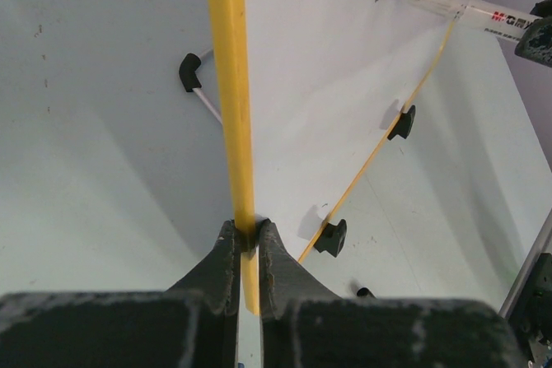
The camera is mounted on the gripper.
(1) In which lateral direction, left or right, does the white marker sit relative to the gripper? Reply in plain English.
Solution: Aligning the TCP with the white marker requires a shift to the right.
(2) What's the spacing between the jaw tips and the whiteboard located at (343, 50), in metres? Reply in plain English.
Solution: The gap between the jaw tips and the whiteboard is about 0.080 metres.
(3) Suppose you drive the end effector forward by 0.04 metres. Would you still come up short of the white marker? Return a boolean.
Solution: True
